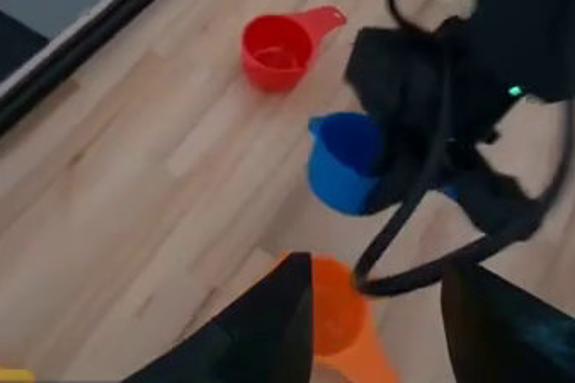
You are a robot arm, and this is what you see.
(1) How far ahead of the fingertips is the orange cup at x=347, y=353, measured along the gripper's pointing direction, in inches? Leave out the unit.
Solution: 10.8
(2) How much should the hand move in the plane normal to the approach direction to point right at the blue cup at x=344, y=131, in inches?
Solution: 0.3 left and 1.8 down
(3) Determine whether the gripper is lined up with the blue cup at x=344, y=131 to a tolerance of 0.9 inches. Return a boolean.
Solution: false
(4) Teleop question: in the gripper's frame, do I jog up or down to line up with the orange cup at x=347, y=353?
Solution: down
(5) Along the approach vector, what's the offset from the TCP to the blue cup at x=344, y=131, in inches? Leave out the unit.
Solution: 12.5
